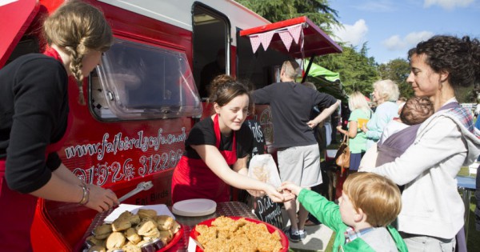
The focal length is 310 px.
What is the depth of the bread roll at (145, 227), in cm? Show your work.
Opposite edges: (135, 227), (156, 227)
Actual span ≈ 9.6 cm
Span in the image = 156 - 135 = 21 px
Depth = focal length × actual span / span in the image = 310 × 9.6 / 21 = 141.7 cm
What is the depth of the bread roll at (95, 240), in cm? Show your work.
Opposite edges: (85, 241), (104, 239)
Actual span ≈ 8.7 cm
Span in the image = √((104 - 85)² + (241 - 239)²) = 19 px
Depth = focal length × actual span / span in the image = 310 × 8.7 / 19 = 141.9 cm
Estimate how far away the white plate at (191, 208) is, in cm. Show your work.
Opposite edges: (171, 207), (216, 207)
Actual span ≈ 28.4 cm
Span in the image = 216 - 171 = 45 px
Depth = focal length × actual span / span in the image = 310 × 28.4 / 45 = 195.6 cm
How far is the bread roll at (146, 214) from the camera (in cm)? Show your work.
Opposite edges: (136, 213), (157, 213)
Actual span ≈ 10.3 cm
Span in the image = 157 - 136 = 21 px
Depth = focal length × actual span / span in the image = 310 × 10.3 / 21 = 152.0 cm
